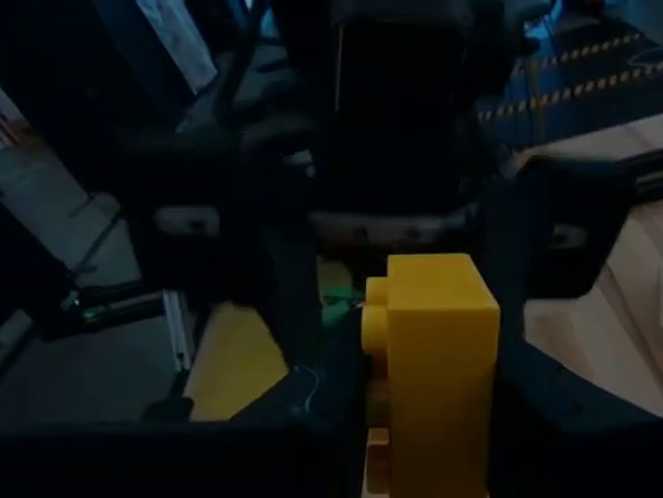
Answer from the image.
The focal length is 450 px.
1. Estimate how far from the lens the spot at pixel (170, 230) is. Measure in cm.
16.3 cm
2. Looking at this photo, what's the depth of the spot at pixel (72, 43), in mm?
3257 mm
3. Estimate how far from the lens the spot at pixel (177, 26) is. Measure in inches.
165.0 in
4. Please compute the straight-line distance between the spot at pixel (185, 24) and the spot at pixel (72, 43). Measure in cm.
126.2 cm
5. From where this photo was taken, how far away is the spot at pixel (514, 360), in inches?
3.0 in
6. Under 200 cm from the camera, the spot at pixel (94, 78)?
no
